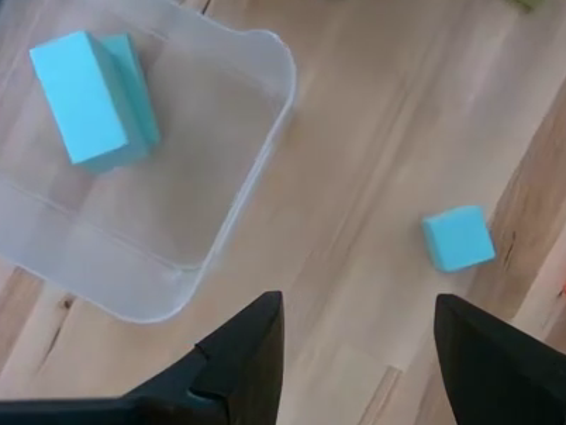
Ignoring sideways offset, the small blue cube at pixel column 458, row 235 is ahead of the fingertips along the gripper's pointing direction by 13.7 cm.
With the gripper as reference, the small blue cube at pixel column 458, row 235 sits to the right.
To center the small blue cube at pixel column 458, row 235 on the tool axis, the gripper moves 5.8 cm right and 2.8 cm down.
